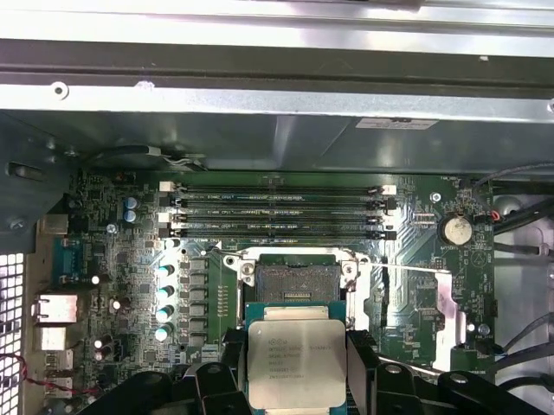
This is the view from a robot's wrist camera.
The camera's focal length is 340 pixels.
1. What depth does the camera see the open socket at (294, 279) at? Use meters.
Approximately 0.239 meters.
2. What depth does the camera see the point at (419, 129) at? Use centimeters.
Approximately 14.3 centimeters.
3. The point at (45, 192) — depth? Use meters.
Approximately 0.178 meters.
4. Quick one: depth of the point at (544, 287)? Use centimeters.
Approximately 26.2 centimeters.
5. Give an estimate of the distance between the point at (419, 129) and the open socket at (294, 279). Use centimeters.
Approximately 13.5 centimeters.
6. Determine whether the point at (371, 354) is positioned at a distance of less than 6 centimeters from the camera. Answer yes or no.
No.
